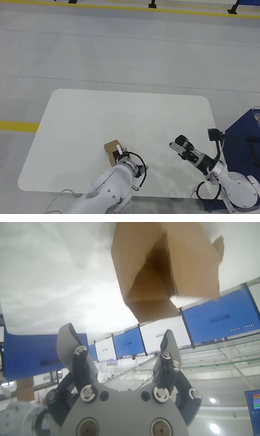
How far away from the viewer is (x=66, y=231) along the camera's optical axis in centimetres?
9.9

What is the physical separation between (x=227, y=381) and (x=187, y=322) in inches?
127.96

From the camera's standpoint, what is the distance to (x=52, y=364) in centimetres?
48.6

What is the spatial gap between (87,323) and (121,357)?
152.43 inches

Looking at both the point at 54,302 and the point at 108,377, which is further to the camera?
the point at 108,377

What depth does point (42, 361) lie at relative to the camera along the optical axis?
45.3 cm

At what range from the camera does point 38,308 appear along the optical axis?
0.228m

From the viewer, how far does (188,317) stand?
2660 mm

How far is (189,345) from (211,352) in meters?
3.038

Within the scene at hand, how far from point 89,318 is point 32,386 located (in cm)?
57.5

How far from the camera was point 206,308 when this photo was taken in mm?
2440

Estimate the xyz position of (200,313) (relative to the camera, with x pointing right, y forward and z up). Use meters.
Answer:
(1.953, 2.509, 0.404)

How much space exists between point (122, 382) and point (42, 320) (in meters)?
7.095

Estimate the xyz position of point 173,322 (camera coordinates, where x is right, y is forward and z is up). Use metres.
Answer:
(1.431, 2.899, 0.190)

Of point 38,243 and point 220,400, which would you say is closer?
point 38,243

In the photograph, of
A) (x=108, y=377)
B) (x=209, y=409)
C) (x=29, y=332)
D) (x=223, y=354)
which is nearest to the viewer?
(x=29, y=332)

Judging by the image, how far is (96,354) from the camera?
16.366 feet

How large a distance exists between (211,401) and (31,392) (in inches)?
195.80

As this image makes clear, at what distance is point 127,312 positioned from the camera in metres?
0.407

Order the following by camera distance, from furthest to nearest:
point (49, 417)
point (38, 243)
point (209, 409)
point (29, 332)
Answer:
point (209, 409)
point (29, 332)
point (49, 417)
point (38, 243)

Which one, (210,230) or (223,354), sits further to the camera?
(223,354)

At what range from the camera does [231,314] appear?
81.48 inches

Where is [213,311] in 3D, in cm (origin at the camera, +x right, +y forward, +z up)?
(217.4, 232.1, 43.1)
